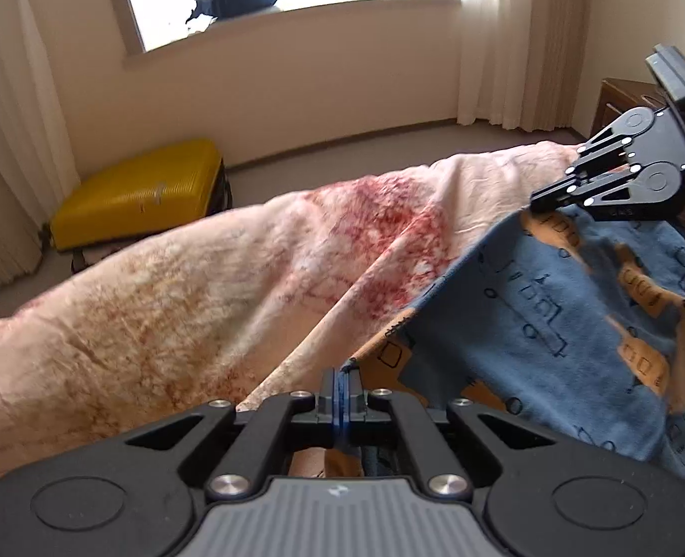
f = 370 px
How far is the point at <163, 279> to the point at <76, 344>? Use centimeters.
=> Straight line: 8.0 centimeters.
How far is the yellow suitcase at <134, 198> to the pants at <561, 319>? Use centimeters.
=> Straight line: 115.2 centimeters.
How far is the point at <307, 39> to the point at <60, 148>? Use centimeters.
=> Straight line: 100.6 centimeters.
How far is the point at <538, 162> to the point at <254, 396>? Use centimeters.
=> Straight line: 34.8 centimeters.
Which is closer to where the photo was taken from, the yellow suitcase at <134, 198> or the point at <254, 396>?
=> It's the point at <254, 396>.
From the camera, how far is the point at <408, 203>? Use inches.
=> Roughly 11.9 inches from the viewpoint.
